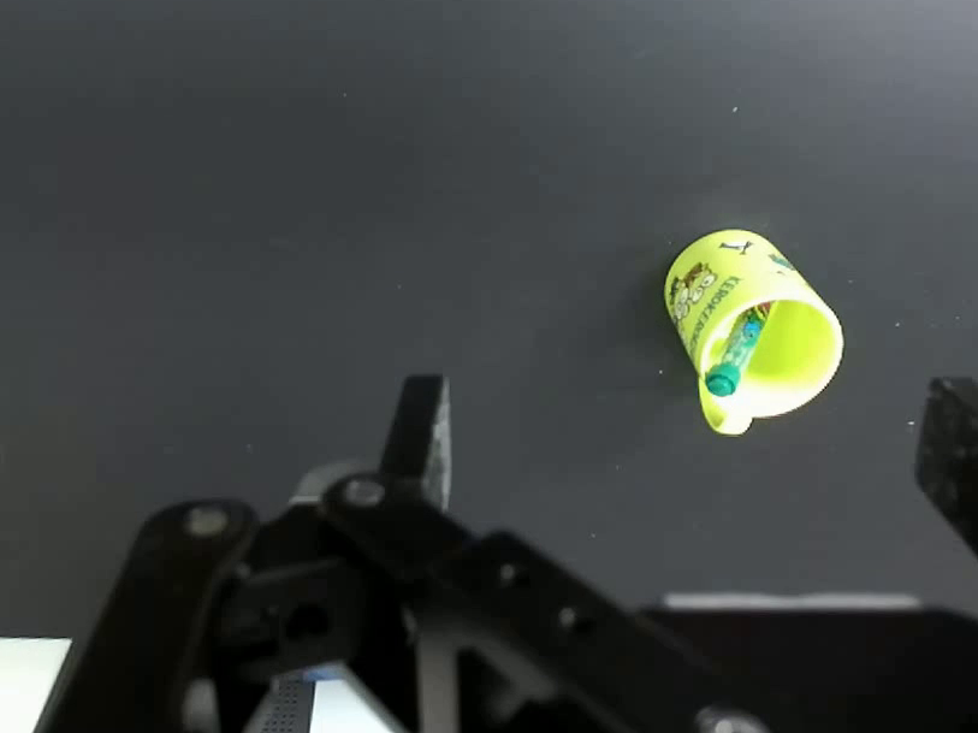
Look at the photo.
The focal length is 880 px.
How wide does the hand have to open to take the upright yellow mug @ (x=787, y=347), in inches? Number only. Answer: 3.2
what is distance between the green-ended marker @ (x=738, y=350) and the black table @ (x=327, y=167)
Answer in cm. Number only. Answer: 27.1
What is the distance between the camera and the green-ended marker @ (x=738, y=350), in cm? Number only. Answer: 52.6
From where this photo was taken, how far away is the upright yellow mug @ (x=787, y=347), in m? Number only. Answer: 0.564
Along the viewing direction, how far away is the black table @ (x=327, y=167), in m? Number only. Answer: 0.537
